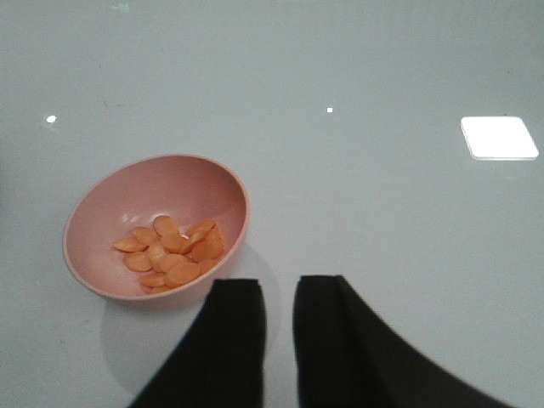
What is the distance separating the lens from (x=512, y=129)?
0.43 metres

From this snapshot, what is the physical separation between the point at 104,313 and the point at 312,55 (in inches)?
15.81

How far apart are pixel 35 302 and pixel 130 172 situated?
125 mm

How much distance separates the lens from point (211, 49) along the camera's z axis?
0.58 m

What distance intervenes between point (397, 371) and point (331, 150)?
0.36 m

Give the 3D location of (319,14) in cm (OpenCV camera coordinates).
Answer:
(7.4, -26.9, 63.0)

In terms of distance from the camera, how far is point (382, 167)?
0.41m

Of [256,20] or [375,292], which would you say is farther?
[256,20]

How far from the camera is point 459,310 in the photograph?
0.30m

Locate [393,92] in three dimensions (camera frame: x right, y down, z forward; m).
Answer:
(0.142, -0.118, 0.485)

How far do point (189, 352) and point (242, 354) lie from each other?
11 mm

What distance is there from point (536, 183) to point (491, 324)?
0.16m

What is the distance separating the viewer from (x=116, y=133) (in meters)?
0.47

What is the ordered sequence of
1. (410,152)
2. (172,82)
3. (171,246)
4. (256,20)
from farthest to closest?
(256,20)
(172,82)
(410,152)
(171,246)

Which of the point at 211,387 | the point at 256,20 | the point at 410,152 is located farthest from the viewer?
the point at 256,20

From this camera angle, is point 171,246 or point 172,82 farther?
point 172,82

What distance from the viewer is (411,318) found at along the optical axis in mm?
301

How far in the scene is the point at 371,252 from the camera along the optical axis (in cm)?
34.0

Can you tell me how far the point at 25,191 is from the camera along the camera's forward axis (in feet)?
1.37

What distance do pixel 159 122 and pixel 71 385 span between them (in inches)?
11.22

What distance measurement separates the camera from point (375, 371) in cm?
7.5

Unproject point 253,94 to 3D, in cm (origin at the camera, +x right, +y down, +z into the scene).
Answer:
(-1.9, -11.9, 50.2)

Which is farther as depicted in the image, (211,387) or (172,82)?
(172,82)
